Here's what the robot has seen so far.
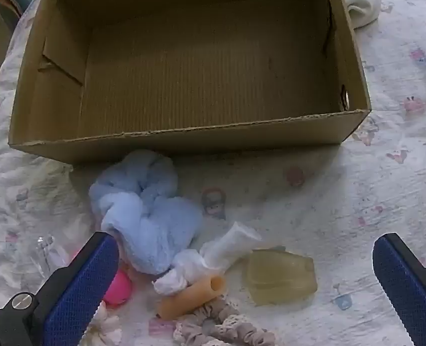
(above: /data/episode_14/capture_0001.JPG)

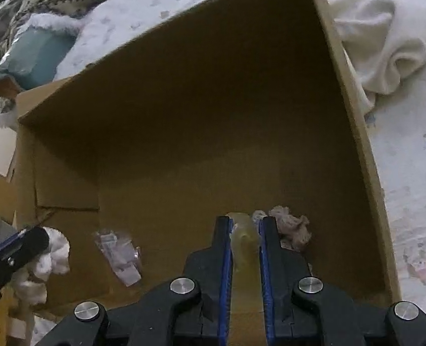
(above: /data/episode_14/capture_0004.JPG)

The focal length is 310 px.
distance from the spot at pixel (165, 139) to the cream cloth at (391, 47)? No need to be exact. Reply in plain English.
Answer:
Approximately 8 in.
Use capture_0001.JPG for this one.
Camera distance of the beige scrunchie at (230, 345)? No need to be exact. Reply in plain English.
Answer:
Its depth is about 7 in.
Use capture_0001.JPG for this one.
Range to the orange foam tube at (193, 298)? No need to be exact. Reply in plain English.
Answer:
Depth: 7 in.
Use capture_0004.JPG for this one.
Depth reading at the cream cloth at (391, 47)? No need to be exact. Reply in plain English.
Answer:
Its depth is about 7 in.
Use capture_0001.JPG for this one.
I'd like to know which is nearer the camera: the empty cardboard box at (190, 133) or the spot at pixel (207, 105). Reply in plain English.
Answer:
I'd say the empty cardboard box at (190, 133).
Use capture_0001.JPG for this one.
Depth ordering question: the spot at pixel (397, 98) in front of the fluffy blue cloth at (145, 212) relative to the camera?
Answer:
No
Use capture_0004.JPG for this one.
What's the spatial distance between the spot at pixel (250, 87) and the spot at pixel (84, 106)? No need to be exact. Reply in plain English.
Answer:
They're about 6 in apart.
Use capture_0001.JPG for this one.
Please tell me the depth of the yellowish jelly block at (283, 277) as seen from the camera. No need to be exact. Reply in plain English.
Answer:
Roughly 8 in.
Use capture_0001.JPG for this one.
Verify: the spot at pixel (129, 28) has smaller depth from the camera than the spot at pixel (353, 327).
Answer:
No
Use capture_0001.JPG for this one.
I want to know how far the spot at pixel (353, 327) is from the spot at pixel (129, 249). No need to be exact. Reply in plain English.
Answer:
They're about 6 in apart.
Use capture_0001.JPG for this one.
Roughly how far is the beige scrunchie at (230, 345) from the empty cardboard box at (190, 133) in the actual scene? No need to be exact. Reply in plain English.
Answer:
Somewhere around 6 in.
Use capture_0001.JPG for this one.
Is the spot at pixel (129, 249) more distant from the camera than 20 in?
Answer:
No
